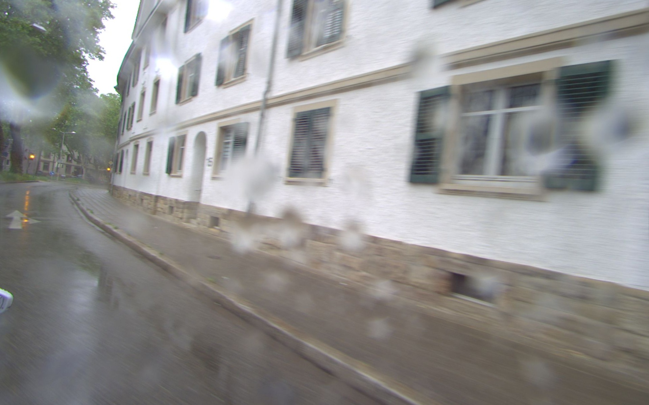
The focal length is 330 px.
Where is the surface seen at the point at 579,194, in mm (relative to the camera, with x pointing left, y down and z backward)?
(-3148, -202, -4146)

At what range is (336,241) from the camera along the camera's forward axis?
675 cm

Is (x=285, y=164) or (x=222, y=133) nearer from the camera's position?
(x=285, y=164)

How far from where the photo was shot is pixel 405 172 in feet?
19.1

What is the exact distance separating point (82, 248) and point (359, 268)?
238 inches

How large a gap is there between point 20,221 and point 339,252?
10.2 metres

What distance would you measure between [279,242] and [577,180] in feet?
19.3

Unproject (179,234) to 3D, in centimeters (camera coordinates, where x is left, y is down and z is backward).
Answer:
(446, 67, -1014)

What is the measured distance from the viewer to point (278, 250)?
8.07m

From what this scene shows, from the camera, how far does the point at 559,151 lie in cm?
422

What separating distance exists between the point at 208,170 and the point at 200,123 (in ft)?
6.60

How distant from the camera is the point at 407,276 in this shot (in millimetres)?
5545

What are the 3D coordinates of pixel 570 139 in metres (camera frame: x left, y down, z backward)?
(-3.07, -0.87, -4.19)

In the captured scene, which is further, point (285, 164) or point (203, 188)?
point (203, 188)

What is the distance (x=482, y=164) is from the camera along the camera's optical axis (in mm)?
5417

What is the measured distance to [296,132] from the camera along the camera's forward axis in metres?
8.00

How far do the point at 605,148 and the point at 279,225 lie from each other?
6195 millimetres

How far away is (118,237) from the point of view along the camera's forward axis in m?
8.97

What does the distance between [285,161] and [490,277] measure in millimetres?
5334

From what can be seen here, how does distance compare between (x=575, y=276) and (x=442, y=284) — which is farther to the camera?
(x=442, y=284)

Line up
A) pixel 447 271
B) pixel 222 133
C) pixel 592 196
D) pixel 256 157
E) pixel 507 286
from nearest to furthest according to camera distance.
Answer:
pixel 592 196
pixel 507 286
pixel 447 271
pixel 256 157
pixel 222 133

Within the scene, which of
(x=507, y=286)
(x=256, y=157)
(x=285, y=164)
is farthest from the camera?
(x=256, y=157)

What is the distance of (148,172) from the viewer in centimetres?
1739
